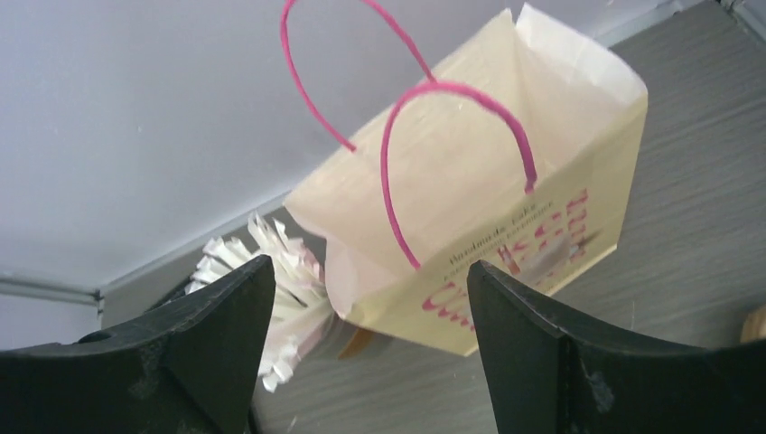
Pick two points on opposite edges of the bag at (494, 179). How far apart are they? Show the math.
Actual size ≈ 23.4 cm
Edge pixels: (310, 174), (630, 183)
Size in pixels = √((630 - 310)² + (183 - 174)²) = 320 px
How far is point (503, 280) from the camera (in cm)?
11.7
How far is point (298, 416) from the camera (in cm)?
52.3
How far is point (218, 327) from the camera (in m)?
0.10
